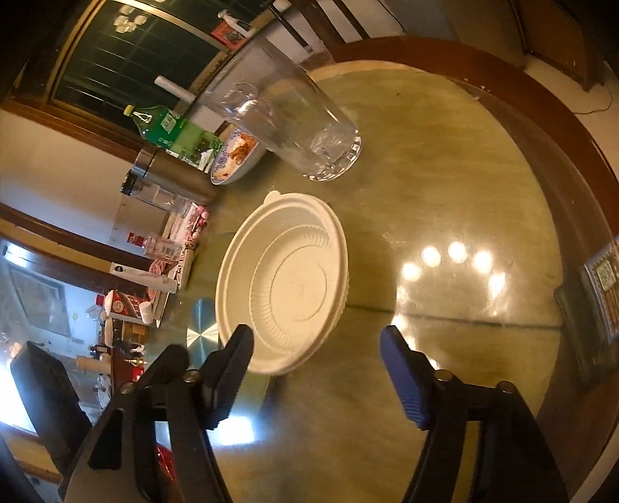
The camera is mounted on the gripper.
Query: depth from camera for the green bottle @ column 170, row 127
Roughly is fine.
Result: Around 45 cm.
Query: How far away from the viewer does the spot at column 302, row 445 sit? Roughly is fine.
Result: Around 20 cm.
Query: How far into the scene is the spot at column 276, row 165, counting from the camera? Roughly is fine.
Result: Around 34 cm.
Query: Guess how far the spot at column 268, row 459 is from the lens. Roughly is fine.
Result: Around 22 cm.
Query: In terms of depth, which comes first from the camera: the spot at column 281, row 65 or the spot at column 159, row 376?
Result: The spot at column 159, row 376.
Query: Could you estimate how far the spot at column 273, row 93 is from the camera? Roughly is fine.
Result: Around 14 cm.
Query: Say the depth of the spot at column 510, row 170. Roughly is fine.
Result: Around 14 cm.
